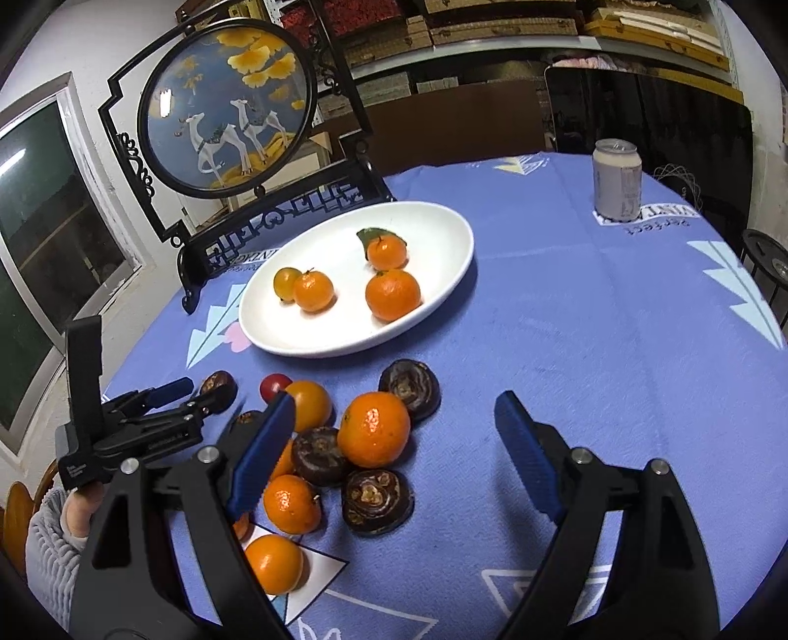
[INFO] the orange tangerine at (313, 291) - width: 4.0 centimeters
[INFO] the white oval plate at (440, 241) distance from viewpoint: 31.9 centimeters
